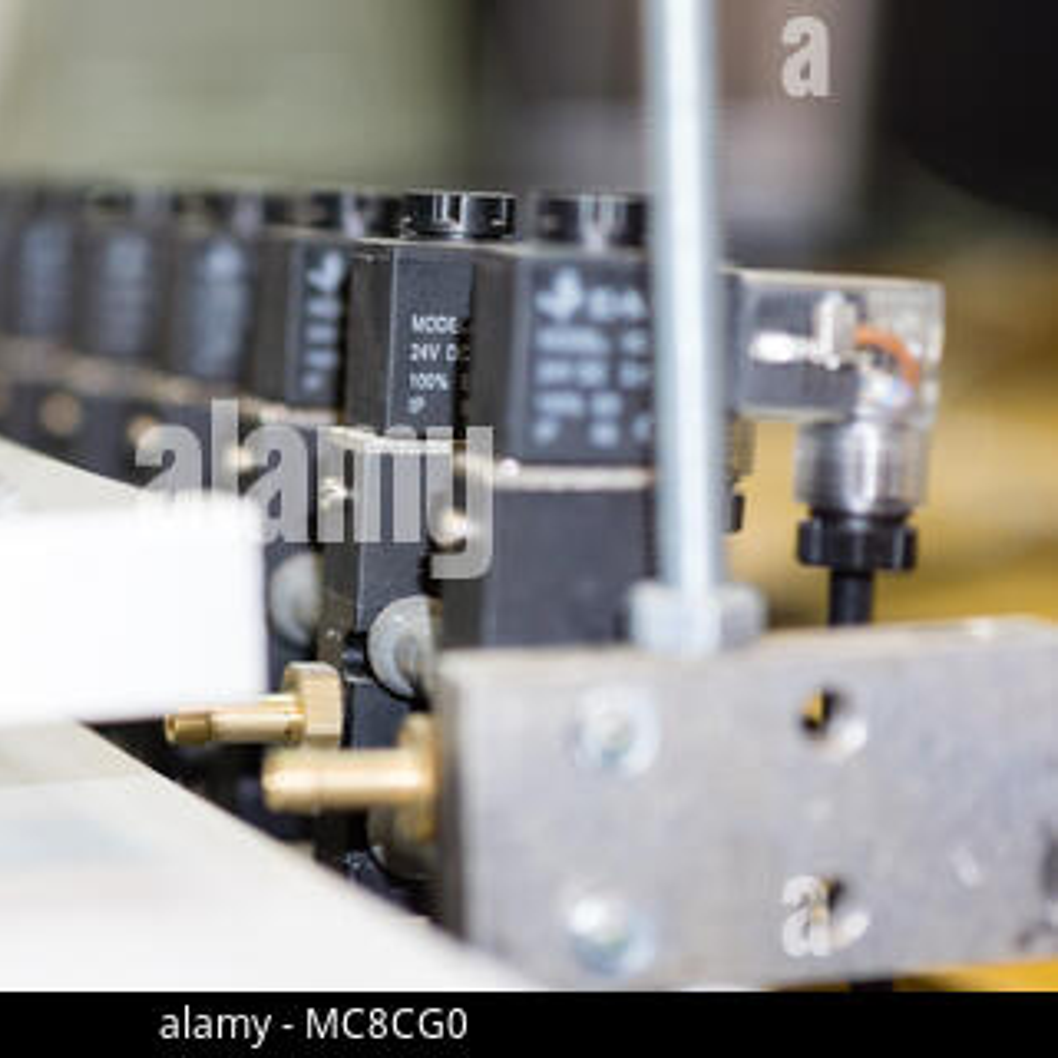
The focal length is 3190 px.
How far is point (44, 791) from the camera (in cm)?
41.7
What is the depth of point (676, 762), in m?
0.373
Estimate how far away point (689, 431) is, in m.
0.373
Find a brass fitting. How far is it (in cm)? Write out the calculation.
Location: (272, 715)
Edge pixels: (166, 738), (342, 699)
Size in the image = sqrt((342 - 166)^2 + (738 - 699)^2) = 180 px
Real size: about 2.5 cm
Depth = focal length * real size / size in the image = 3190 * 2.5 / 180 = 44.3 cm
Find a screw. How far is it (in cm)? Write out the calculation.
Location: (610, 937)
Edge pixels: (570, 910), (649, 963)
Size in the image = sqrt((649 - 570)^2 + (963 - 910)^2) = 95 px
Real size: about 1.1 cm
Depth = focal length * real size / size in the image = 3190 * 1.1 / 95 = 36.9 cm
